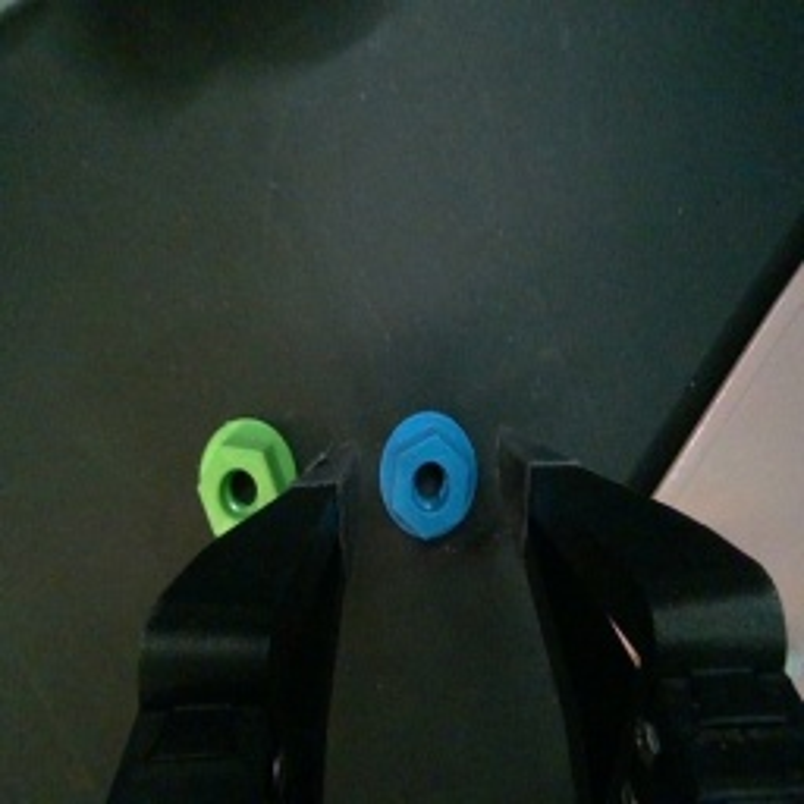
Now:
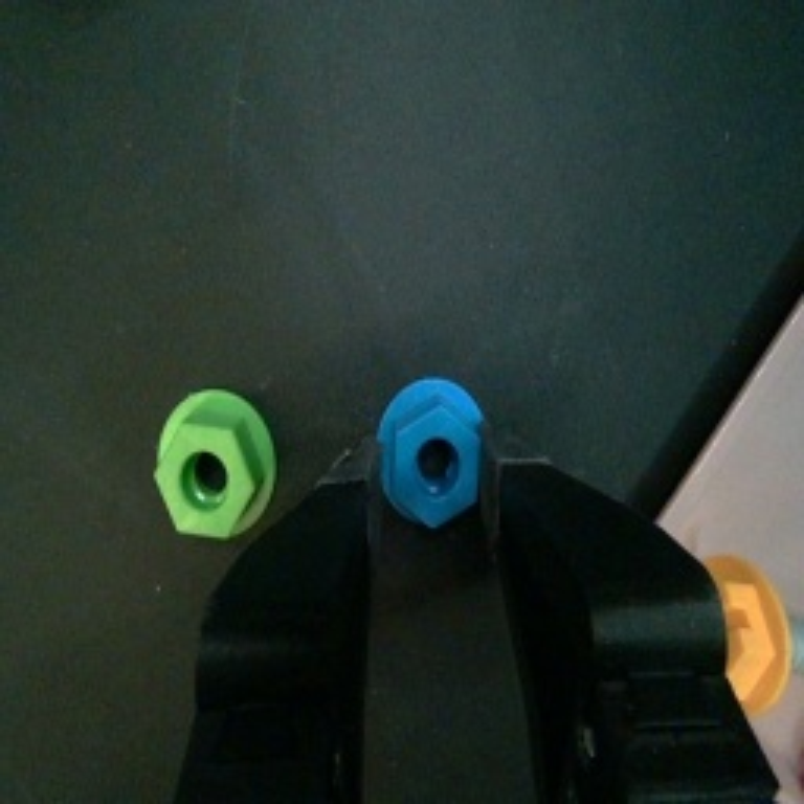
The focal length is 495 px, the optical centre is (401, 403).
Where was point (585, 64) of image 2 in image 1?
[558, 152]
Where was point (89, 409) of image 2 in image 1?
[144, 433]
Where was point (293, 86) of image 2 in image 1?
[317, 172]
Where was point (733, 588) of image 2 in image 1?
hidden
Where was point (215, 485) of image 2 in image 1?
[246, 498]
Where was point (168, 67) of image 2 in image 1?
[217, 157]
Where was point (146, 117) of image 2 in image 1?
[198, 197]
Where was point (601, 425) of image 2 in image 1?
[576, 454]
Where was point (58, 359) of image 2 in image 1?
[121, 391]
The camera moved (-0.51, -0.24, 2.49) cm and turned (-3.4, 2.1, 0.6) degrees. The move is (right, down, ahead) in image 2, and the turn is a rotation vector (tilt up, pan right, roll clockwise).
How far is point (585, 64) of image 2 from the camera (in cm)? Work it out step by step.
Match in image 1: (558, 152)
Lens distortion: small, but non-square pixels can throw off triangulation
Depth by eye ≈ 12.9 cm
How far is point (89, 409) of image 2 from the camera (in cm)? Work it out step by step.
Match in image 1: (144, 433)
Lens distortion: small
With the camera's turn undone = (144, 433) rotated by (3.4, -2.1, -0.6) degrees = (121, 407)
Parallax in x = 121 - 89 = 32 px
Pixels from centre = 121 - 401 = -280 px
Depth = (focal length · move right - pixels from centre · move ahead) / parallax = (495 · (-0.51) - (-280) · 2.49) / 32 = (-252.45 - (-697.2)) / 32 = 444.75 / 32 = 13.9 cm
